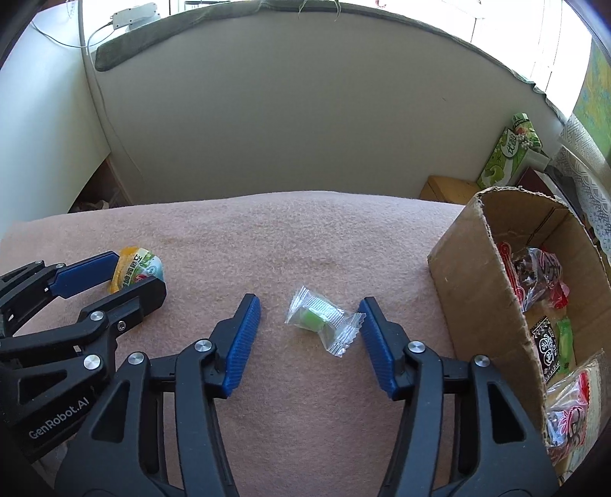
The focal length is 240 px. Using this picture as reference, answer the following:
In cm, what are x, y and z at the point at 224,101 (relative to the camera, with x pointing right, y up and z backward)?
(-18.2, 31.0, -43.2)

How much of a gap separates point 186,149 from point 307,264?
544mm

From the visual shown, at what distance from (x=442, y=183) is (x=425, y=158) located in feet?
0.33

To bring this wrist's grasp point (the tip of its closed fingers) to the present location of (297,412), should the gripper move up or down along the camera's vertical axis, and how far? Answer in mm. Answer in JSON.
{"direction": "down", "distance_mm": 44}

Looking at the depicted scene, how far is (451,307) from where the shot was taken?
0.11 meters

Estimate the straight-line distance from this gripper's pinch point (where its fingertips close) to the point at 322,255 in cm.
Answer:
3.2

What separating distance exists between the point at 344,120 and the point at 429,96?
23.2cm

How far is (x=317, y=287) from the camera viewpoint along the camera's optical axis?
0.13m

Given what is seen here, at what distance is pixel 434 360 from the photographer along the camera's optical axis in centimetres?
6.6

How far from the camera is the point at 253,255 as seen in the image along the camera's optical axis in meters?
0.14

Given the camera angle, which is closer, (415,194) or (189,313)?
(189,313)

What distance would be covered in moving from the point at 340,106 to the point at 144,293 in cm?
52.5

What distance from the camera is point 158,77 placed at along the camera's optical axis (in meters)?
0.35

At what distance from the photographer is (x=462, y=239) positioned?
9.8 cm

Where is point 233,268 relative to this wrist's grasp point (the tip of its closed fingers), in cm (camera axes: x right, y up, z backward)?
(-4.5, 2.0, -0.6)

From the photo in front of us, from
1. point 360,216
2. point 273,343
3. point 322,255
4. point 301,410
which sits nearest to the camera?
point 301,410

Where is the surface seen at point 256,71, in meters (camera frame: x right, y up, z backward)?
(-0.105, 0.353, -0.388)

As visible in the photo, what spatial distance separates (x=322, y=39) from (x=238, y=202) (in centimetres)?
42.0

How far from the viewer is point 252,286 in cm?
12.9

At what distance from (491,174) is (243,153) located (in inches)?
30.45

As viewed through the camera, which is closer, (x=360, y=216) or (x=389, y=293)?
(x=389, y=293)

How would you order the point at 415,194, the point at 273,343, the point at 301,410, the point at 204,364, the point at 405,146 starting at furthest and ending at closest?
the point at 415,194, the point at 405,146, the point at 273,343, the point at 301,410, the point at 204,364

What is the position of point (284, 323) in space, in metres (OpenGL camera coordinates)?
(-0.012, -0.043, -0.117)

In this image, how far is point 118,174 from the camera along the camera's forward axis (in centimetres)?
53.0

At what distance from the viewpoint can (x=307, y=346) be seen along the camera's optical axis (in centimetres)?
11.0

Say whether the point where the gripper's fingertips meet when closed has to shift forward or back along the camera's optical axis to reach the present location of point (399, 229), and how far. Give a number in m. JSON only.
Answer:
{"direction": "forward", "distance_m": 0.027}

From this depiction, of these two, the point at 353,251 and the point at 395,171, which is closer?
the point at 353,251
